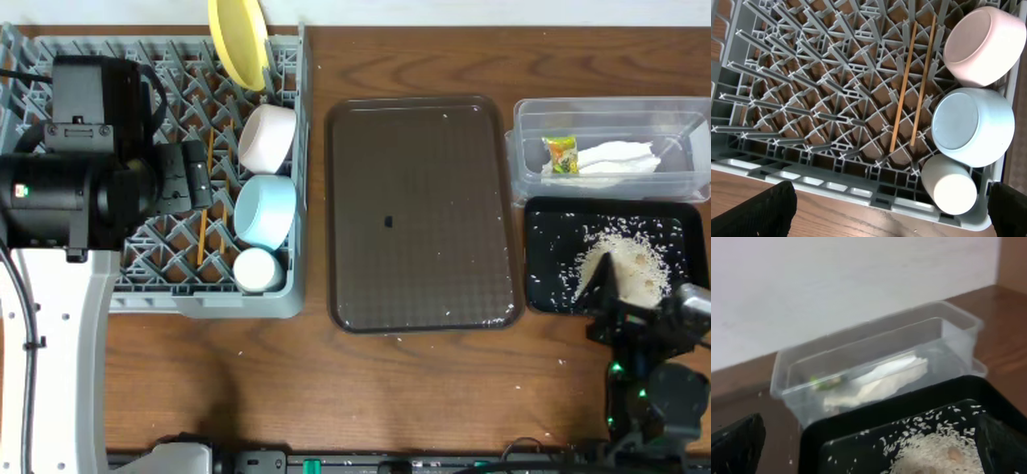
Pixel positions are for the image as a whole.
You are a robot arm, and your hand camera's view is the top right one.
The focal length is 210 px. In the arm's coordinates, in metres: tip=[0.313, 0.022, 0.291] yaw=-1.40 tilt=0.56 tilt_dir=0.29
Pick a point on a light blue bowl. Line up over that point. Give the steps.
Light blue bowl: pixel (974, 126)
Going straight down, the gripper lands at: (901, 154)
Offset right in the image ~ 0.094 m
Offset up in the image ~ 0.043 m
Image right, in the arm's axes = (cos(yaw), sin(yaw)) = (cos(-1.40), sin(-1.40)) = (0.170, -0.985)
Image up, in the arm's axes = (-sin(yaw), cos(yaw)) = (0.985, 0.170)
Move = offset right * image right + offset up * image up = 0.094 * (0.170, -0.985) + 0.043 * (0.985, 0.170) = (0.058, -0.085) m
New position = tip + move = (0.313, 0.022) + (0.058, -0.085) = (0.371, -0.063) m
Distance to move = sqrt(0.058**2 + (-0.085)**2) = 0.103 m
Lined up already (within 0.02 m)? 0.103 >= 0.02, so no
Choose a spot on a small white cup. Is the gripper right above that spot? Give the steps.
Small white cup: pixel (950, 187)
Going straight down, the gripper lands at: (901, 154)
Offset right in the image ~ 0.067 m
Offset up in the image ~ -0.038 m
Image right, in the arm's axes = (cos(yaw), sin(yaw)) = (cos(-1.40), sin(-1.40)) = (0.170, -0.985)
Image up, in the arm's axes = (-sin(yaw), cos(yaw)) = (0.985, 0.170)
Move = offset right * image right + offset up * image up = 0.067 * (0.170, -0.985) + (-0.038) * (0.985, 0.170) = (-0.026, -0.072) m
New position = tip + move = (0.313, 0.022) + (-0.026, -0.072) = (0.287, -0.050) m
Distance to move = sqrt((-0.026)**2 + (-0.072)**2) = 0.077 m
Lined up (within 0.02 m)? 0.077 >= 0.02, so no
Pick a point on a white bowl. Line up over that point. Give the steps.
White bowl: pixel (985, 44)
Going straight down, the gripper lands at: (901, 154)
Offset right in the image ~ 0.109 m
Offset up in the image ~ 0.147 m
Image right, in the arm's axes = (cos(yaw), sin(yaw)) = (cos(-1.40), sin(-1.40)) = (0.170, -0.985)
Image up, in the arm's axes = (-sin(yaw), cos(yaw)) = (0.985, 0.170)
Move = offset right * image right + offset up * image up = 0.109 * (0.170, -0.985) + 0.147 * (0.985, 0.170) = (0.163, -0.082) m
New position = tip + move = (0.313, 0.022) + (0.163, -0.082) = (0.476, -0.060) m
Distance to move = sqrt(0.163**2 + (-0.082)**2) = 0.182 m
Lined up already (within 0.02 m)? 0.182 >= 0.02, so no
